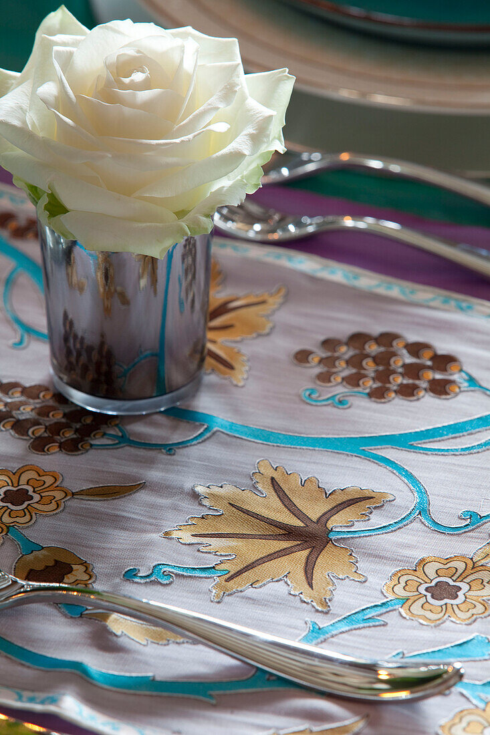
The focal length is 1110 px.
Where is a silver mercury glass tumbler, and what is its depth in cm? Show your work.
Pixel: (126, 323)
Edges: (41, 224), (178, 402)
Size in the image = sqrt((178 - 41)**2 + (402 - 224)**2) = 225 px
Actual size ~ 9.0 cm
Distance from the camera = focal length * actual size / size in the image = 1110 * 9.0 / 225 = 44.4 cm
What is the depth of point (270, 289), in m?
0.544
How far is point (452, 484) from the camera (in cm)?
43.8
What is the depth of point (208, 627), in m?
0.372
